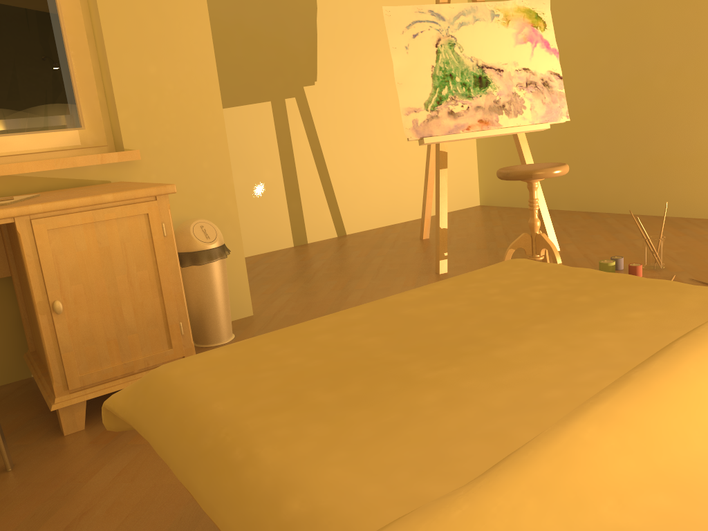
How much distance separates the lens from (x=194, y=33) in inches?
104

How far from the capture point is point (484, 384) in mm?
965

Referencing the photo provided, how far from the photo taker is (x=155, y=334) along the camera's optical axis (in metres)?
2.03

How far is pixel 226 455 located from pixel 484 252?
3.11 metres

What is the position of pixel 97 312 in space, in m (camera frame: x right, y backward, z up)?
(-0.80, -1.91, -0.15)

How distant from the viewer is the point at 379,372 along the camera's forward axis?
1.05 meters

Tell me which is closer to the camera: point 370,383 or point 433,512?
point 433,512

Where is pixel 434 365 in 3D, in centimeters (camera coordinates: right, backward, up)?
(14, -106, -17)

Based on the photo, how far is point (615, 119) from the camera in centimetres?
444

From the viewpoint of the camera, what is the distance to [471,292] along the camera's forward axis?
147 cm

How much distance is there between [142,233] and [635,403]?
63.6 inches

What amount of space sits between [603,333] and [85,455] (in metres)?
1.45

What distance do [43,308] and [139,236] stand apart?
0.35 metres

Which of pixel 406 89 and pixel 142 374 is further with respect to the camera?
pixel 406 89

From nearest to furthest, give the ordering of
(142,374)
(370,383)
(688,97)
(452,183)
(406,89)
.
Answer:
(370,383)
(142,374)
(406,89)
(688,97)
(452,183)

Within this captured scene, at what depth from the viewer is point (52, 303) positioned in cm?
183

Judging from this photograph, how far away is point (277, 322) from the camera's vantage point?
2.82 metres

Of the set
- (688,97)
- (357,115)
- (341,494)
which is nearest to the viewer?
(341,494)

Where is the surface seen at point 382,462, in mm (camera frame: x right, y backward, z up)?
(36, -774, -248)

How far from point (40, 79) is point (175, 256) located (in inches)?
42.8

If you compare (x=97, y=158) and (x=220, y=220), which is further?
(x=220, y=220)

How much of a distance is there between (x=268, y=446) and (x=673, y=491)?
49 centimetres

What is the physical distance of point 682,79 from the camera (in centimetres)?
399
